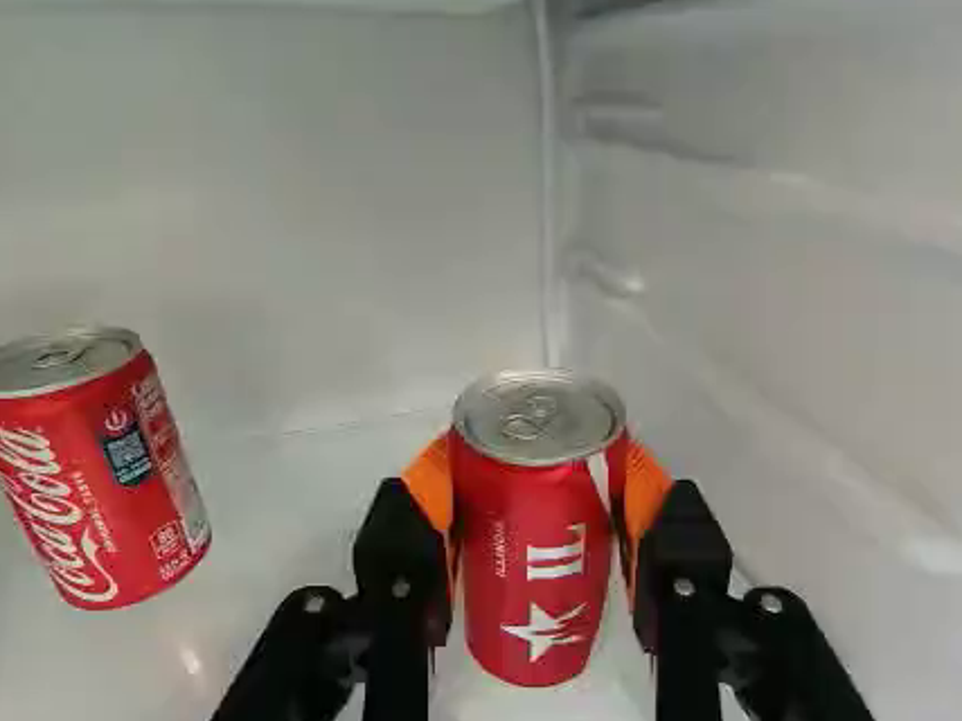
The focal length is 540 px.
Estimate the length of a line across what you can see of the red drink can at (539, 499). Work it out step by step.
Actual size ≈ 11.3 cm
Endpoints: (539, 370), (539, 686)
Size in the image = 686 - 370 = 316 px
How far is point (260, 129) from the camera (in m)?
0.298
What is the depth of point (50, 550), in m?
0.198
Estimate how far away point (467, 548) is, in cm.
17.6
